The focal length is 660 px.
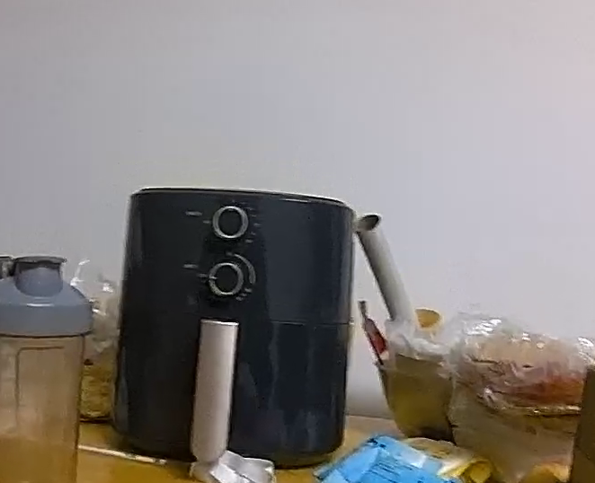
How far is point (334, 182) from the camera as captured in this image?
3.664 feet

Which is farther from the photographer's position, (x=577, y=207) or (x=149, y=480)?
(x=577, y=207)

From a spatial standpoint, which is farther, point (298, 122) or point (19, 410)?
point (298, 122)

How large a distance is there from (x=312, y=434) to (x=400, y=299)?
23.0 centimetres

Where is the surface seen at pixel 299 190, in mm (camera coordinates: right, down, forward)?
(5, -85, 1116)

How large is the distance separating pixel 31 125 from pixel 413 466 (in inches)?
35.42

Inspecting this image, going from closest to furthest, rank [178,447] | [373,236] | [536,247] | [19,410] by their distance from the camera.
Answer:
[19,410] < [178,447] < [373,236] < [536,247]

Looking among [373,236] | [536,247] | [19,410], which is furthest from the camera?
[536,247]

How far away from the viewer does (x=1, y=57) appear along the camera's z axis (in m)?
1.138

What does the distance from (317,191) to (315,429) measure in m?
0.514

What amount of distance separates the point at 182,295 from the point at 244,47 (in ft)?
2.010

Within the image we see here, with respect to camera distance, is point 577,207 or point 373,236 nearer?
point 373,236

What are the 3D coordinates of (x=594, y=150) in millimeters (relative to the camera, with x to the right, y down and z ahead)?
(531, -186, 1116)

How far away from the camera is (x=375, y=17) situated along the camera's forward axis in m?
1.131

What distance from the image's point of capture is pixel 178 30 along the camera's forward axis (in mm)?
1134

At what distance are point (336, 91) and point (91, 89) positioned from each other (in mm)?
422

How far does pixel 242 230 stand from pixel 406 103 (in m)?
0.572

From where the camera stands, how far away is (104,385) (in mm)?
892

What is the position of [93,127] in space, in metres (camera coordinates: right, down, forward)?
(-0.345, -0.210, 1.126)

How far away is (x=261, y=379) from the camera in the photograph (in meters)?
0.656

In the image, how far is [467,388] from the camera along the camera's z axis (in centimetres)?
62.5

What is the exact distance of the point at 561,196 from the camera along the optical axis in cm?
111.3

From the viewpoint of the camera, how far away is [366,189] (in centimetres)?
111.6
